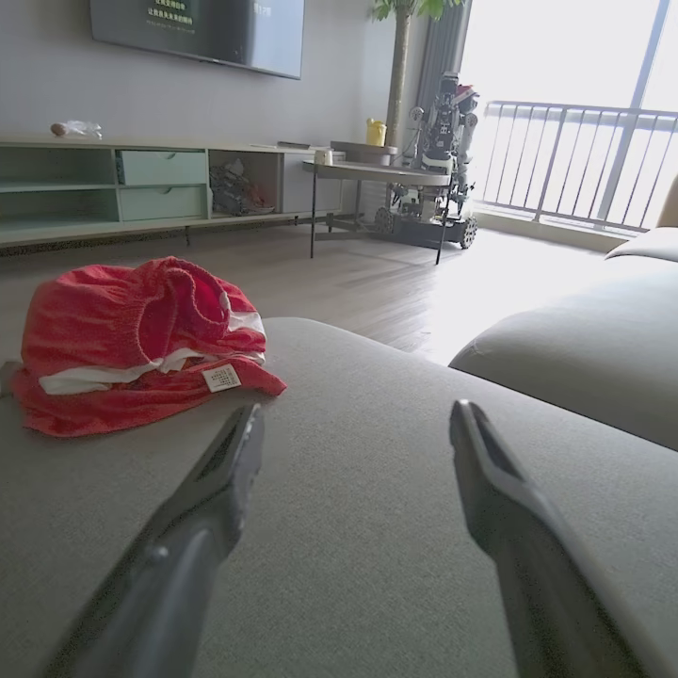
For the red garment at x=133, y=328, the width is 9 in.
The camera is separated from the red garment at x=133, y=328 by 15 in.
